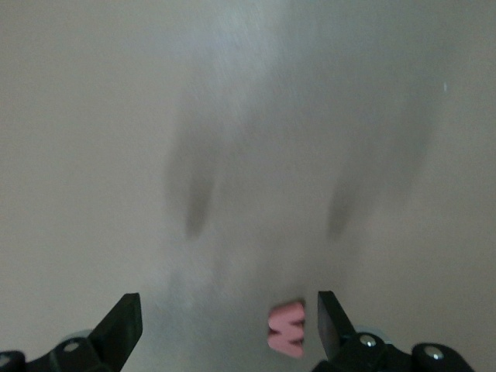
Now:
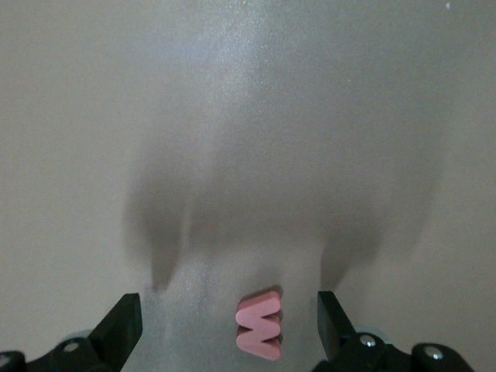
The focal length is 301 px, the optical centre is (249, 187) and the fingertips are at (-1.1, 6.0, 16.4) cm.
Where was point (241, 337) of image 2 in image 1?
[272, 338]
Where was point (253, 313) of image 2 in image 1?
[281, 320]
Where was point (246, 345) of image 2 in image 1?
[275, 345]
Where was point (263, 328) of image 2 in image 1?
[289, 332]
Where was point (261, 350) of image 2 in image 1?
[287, 350]
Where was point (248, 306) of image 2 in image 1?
[278, 314]
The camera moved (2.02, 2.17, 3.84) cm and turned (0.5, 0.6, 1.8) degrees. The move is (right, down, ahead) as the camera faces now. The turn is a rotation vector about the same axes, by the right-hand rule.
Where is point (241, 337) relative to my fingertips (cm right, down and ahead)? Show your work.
Match in image 1: (272, 338)
Lens distortion: small
With the camera's turn undone = (272, 338) rotated by (-0.5, -0.6, -1.8) degrees = (274, 340)
Parallax in x = 274 - 241 = 33 px
Pixels from centre = 274 - 249 = 25 px
Depth = (focal length · move right - pixels from centre · move ahead) / parallax = (301 · 2.02 - 25 · 3.84) / 33 = (608.02 - 96) / 33 = 512.02 / 33 = 15.5 cm
Right of the camera = (x - centre x) · depth / focal length = (241 - 249) · 15.5 / 301 = -0.4 cm
Down from the camera = (y - centre y) · depth / focal length = (337 - 187) · 15.5 / 301 = 7.7 cm
Offset = (right, down, depth) - fingertips = (-0.4, 7.7, 15.5) - (-1.1, 6.0, 16.4) = (0.7, 1.7, -0.9) cm
Between the fingers? maybe
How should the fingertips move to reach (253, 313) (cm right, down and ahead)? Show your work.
Match in image 1: (281, 320)
Lens distortion: small
With the camera's turn undone = (281, 320) rotated by (-0.5, -0.6, -1.8) degrees = (282, 322)
Parallax in x = 282 - 253 = 29 px
Pixels from centre = 282 - 249 = 33 px
Depth = (focal length · move right - pixels from centre · move ahead) / parallax = (301 · 2.02 - 33 · 3.84) / 29 = (608.02 - 126.72) / 29 = 481.3 / 29 = 16.6 cm
Right of the camera = (x - centre x) · depth / focal length = (253 - 249) · 16.6 / 301 = 0.2 cm
Down from the camera = (y - centre y) · depth / focal length = (313 - 187) · 16.6 / 301 = 6.9 cm
Offset = (right, down, depth) - fingertips = (0.2, 6.9, 16.6) - (-1.1, 6.0, 16.4) = (1.3, 0.9, 0.2) cm
Between the fingers? maybe
